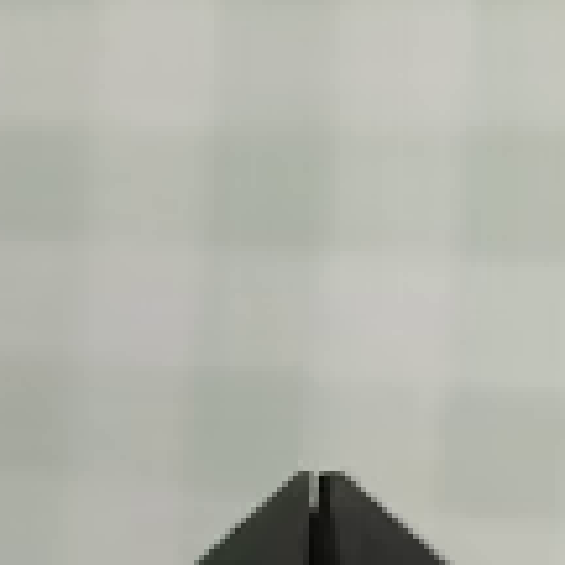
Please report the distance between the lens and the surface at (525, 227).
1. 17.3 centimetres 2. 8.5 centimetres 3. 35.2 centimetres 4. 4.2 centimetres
3.
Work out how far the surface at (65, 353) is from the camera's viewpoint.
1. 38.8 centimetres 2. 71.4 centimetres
1.
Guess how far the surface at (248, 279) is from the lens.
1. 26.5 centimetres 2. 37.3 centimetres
2.
